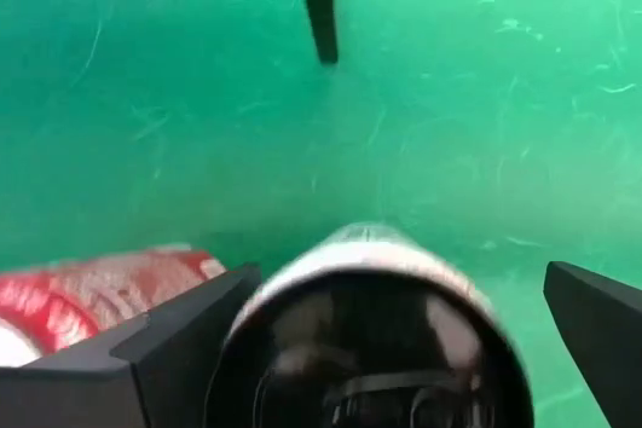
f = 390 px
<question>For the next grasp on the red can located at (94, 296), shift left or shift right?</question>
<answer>That's left.</answer>
